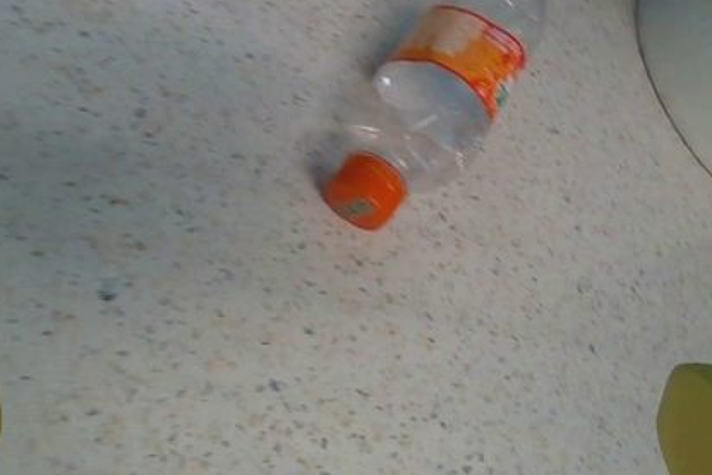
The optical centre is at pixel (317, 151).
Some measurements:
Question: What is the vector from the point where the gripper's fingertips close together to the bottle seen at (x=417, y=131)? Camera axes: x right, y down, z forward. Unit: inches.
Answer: (1.6, -1.7, 7.4)

